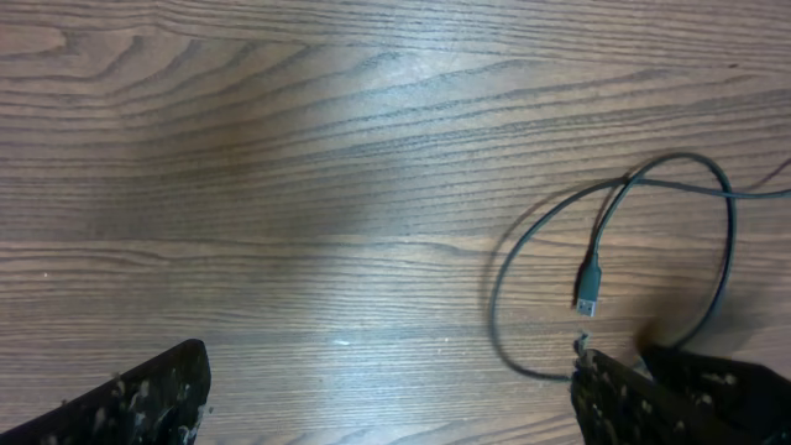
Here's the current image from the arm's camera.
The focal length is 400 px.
the small plug separation from fingertips:
26 centimeters
